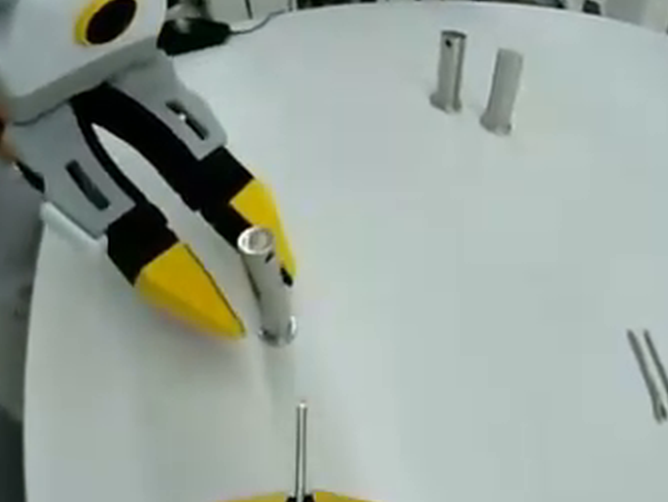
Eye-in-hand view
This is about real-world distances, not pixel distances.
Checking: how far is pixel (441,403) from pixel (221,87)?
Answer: approx. 32.3 cm
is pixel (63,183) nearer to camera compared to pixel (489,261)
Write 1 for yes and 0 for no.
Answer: 1
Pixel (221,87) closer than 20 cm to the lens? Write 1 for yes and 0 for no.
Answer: 0
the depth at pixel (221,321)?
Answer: approx. 16.1 cm
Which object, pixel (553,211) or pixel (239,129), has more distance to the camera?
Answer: pixel (239,129)
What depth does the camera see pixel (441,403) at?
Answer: approx. 17.0 cm
